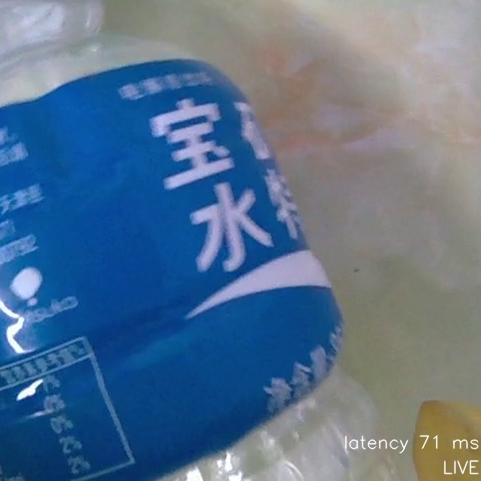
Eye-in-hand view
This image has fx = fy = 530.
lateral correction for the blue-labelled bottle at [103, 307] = Left.
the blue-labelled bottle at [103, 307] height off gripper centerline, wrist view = 1.6 in up.
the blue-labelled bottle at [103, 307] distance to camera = 2.3 in.
